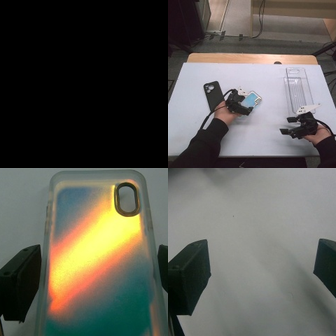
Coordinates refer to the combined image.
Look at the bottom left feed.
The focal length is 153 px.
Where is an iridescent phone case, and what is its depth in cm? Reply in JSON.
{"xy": [99, 262], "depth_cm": 8.5}
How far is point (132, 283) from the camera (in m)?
0.080
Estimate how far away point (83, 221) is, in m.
0.094
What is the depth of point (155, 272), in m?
0.083
